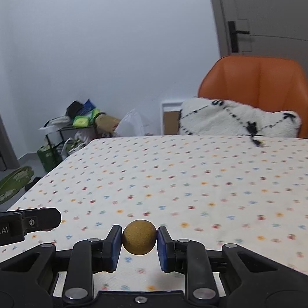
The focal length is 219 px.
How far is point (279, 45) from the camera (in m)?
1.06
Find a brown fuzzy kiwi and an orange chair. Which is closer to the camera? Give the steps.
Brown fuzzy kiwi: pixel (138, 237), depth ≈ 12.8 cm
Orange chair: pixel (256, 82), depth ≈ 71.4 cm
Compare the depths: 12.8 < 71.4
Answer: brown fuzzy kiwi
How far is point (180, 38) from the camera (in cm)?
131.0
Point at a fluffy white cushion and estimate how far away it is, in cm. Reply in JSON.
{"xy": [237, 118], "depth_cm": 69.1}
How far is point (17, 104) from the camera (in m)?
2.14
